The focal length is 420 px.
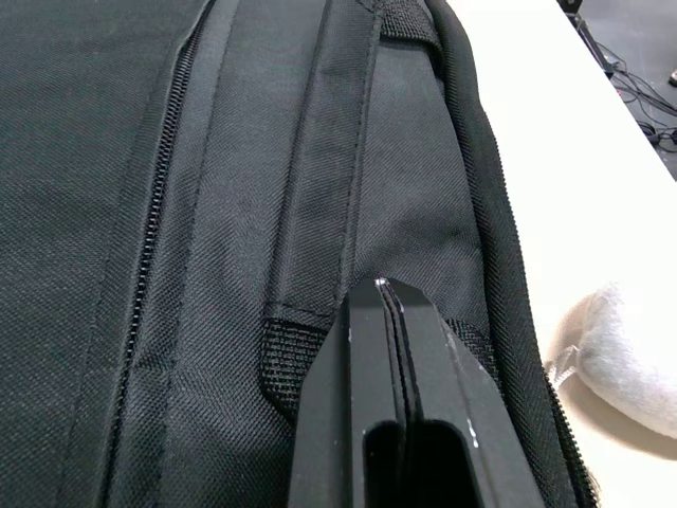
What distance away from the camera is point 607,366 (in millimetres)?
110

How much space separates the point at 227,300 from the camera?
9.2 centimetres

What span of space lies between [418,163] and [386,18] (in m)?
0.067

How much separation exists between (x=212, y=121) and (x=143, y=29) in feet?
0.189

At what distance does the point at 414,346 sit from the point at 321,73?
0.099m

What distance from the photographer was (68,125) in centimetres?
11.3

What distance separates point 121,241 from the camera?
0.304 feet

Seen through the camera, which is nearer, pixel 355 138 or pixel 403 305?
pixel 403 305

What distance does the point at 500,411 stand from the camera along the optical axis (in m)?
0.060

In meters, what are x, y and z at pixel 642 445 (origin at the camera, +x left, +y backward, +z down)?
(-0.079, -0.106, 0.050)

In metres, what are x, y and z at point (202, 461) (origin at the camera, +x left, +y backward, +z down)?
(0.025, -0.074, 0.038)

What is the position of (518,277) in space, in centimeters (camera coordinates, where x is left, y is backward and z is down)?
(-4.8, -11.0, 0.7)

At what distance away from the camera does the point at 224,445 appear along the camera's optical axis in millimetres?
76

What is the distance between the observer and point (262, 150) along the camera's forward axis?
111mm

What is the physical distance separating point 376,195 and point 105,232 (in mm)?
67

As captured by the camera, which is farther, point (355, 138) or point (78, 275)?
point (355, 138)

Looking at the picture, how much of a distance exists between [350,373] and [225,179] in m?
0.062

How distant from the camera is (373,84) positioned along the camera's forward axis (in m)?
0.136

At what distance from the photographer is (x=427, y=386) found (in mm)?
60

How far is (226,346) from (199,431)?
1.7 centimetres
